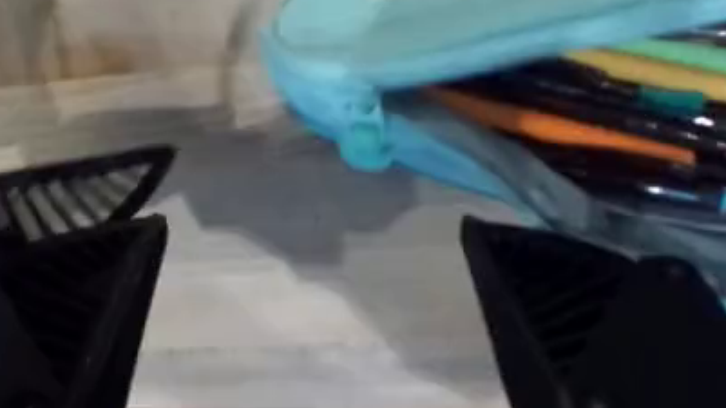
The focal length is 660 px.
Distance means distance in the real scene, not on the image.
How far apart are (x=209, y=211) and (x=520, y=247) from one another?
18.2cm

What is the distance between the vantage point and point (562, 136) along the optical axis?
0.256 metres

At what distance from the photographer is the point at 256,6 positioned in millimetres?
282

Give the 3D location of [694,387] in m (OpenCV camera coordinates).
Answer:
(0.055, 0.030, 0.117)

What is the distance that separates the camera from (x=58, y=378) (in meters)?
0.113

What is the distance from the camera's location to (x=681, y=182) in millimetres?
251

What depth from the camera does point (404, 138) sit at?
19.9 centimetres

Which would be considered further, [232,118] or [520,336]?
[232,118]

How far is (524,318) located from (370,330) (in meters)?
0.184

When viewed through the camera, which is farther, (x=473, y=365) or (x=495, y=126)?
(x=473, y=365)

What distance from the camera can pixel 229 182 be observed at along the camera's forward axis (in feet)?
0.996

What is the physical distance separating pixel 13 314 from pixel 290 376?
216mm

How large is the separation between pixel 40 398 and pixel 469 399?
248 millimetres

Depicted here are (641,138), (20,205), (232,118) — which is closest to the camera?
(20,205)

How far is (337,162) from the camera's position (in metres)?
0.298

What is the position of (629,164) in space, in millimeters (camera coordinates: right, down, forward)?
(98, -15, 255)

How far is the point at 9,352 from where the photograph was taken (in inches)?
4.52

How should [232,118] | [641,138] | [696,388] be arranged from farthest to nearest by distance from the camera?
1. [232,118]
2. [641,138]
3. [696,388]

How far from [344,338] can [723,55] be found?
195 millimetres

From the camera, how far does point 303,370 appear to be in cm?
32.7

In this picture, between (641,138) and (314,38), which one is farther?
(641,138)

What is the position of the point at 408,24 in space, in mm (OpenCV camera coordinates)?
(14, -57, 210)

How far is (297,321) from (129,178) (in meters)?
0.129
